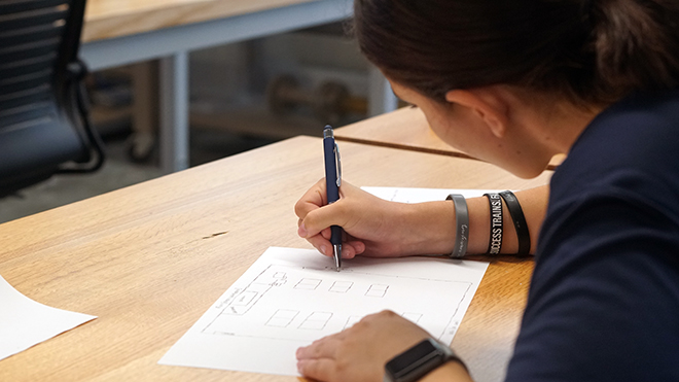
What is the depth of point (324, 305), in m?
1.285
